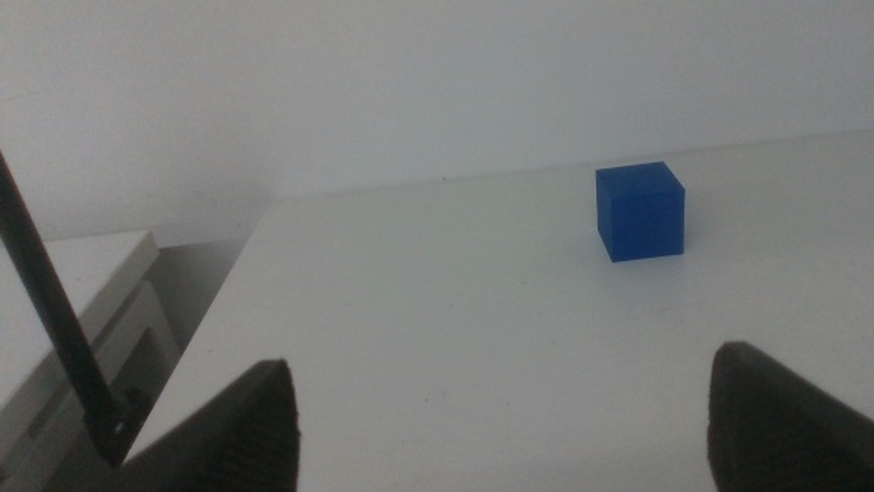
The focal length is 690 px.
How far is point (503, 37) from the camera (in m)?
0.60
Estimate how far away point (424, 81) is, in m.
0.61
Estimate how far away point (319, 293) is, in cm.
50.8
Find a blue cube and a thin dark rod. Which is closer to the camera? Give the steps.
Blue cube: pixel (639, 189), depth ≈ 47.2 cm
Thin dark rod: pixel (22, 239), depth ≈ 42.3 cm
Compare the depths: 42.3 < 47.2
Answer: thin dark rod
